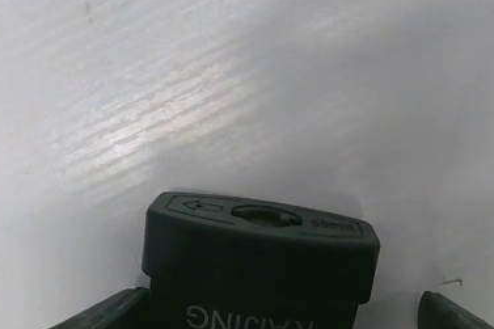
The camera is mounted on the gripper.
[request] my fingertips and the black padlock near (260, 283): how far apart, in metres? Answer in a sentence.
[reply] Distance is 0.032 m.
